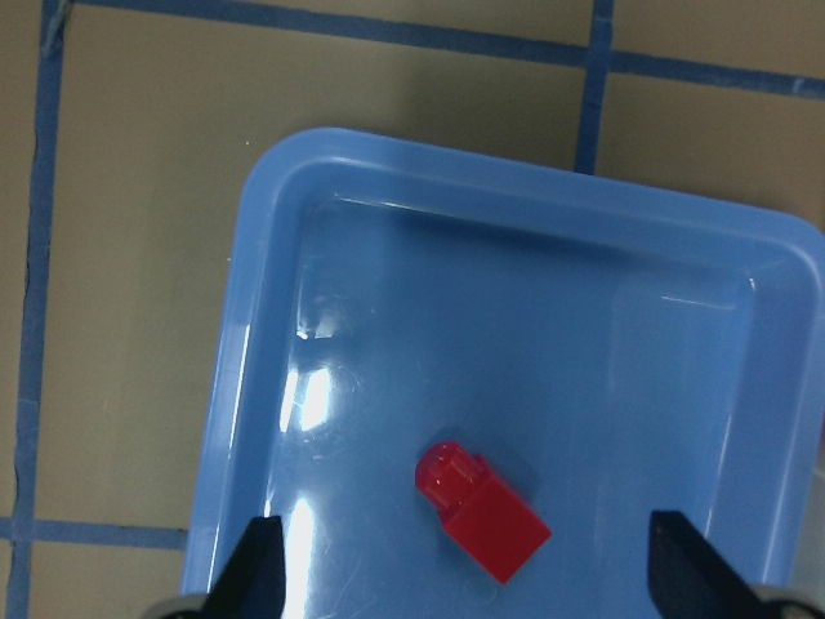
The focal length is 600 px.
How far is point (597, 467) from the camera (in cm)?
28.5
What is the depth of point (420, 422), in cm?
27.6
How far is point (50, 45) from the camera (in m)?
0.251
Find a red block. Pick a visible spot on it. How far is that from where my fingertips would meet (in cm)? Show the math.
Where the fingertips would meet: at (462, 526), depth: about 16.0 cm
Red block: at (482, 515), depth: about 25.2 cm
Ahead = object depth - fingertip depth = 25.2 - 16.0 = 9.2 cm
Right of the fingertips: about 1.6 cm
Down from the fingertips: about 2.8 cm
Distance = sqrt(ahead^2 + right^2 + down^2) = sqrt(9.2^2 + 1.6^2 + 2.8^2) = 9.7 cm
